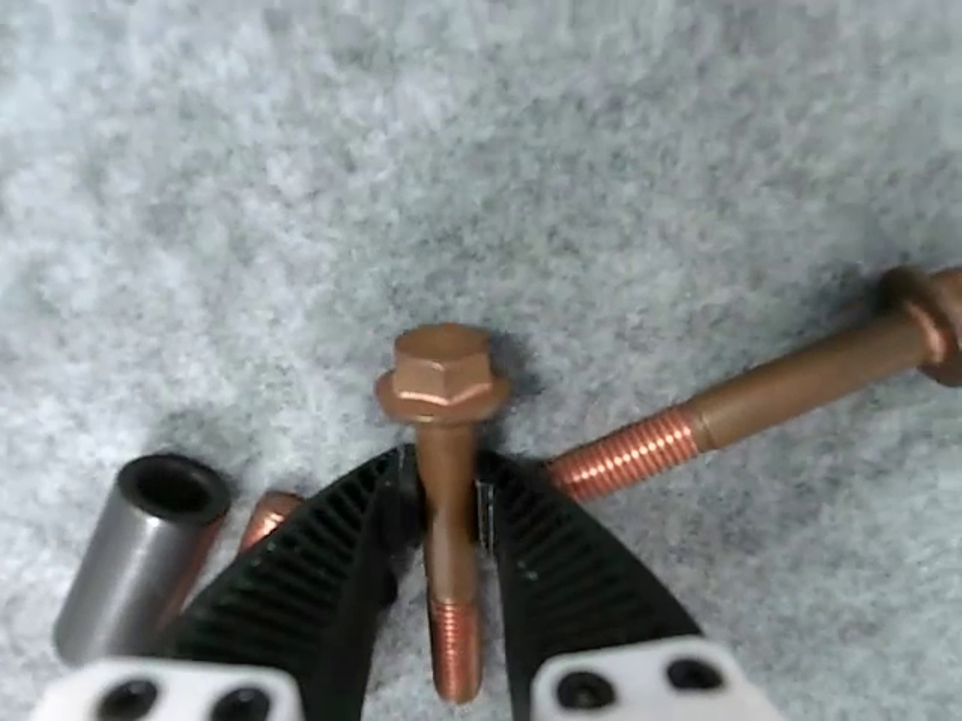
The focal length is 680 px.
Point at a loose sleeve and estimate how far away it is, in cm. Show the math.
Position in the image: (143, 552)
Edge pixels: (89, 545), (191, 586)
Span in pixels = √((191 − 89)² + (586 − 545)²) = 110 px
True span ≈ 1.7 cm
Distance = focal length × true span / span in pixels = 680 × 1.7 / 110 = 10.5 cm
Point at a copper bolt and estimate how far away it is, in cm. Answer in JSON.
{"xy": [445, 526], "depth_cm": 10.9}
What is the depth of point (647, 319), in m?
0.107
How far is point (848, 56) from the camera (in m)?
0.094
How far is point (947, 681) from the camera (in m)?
0.135
